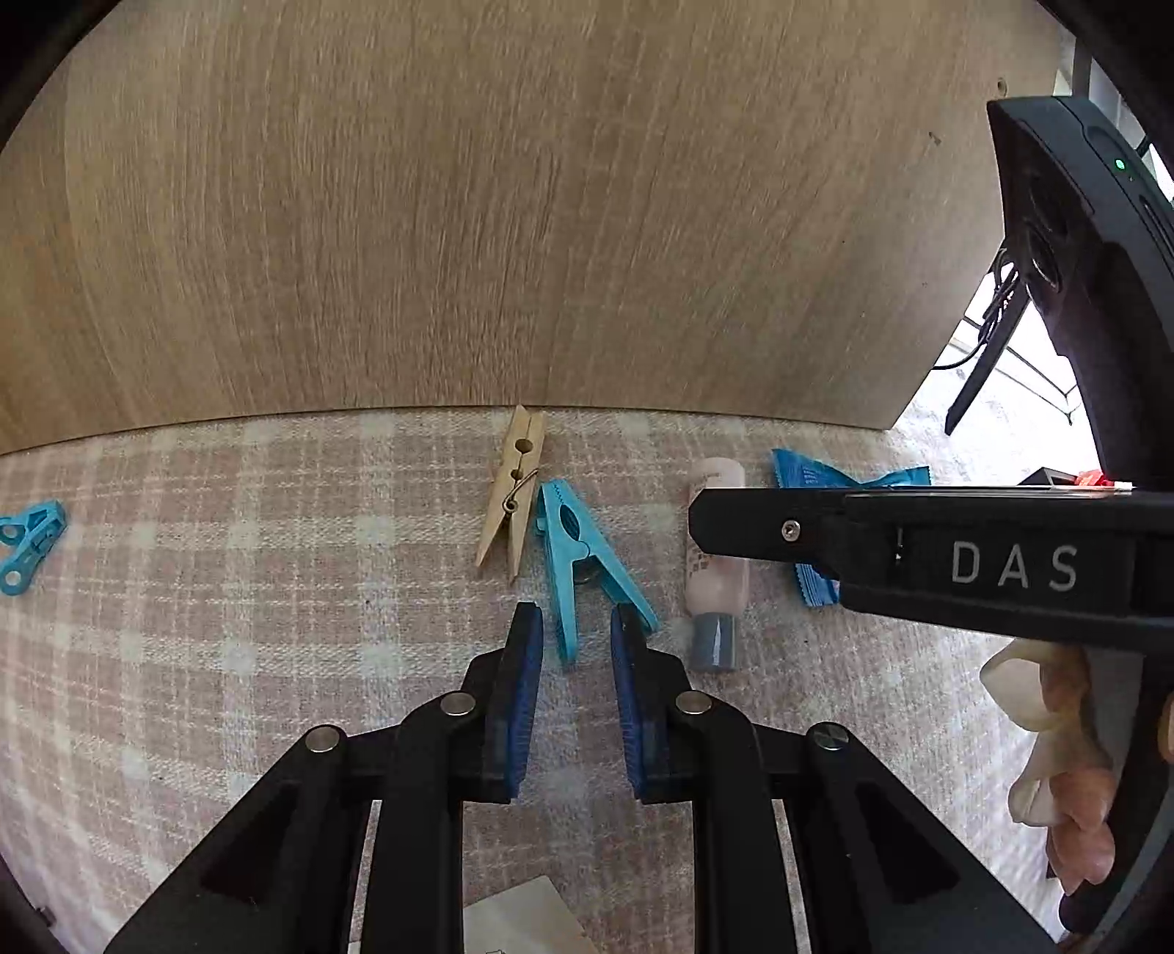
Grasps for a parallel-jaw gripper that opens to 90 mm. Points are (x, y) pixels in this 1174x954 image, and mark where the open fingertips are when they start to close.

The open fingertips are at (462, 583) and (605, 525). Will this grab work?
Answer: Yes

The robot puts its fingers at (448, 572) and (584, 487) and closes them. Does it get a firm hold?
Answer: Yes

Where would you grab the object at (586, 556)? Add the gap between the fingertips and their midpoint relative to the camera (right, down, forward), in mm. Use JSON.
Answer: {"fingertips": [[437, 564], [609, 505]], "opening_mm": 58, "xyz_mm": [-16, 11, 137]}

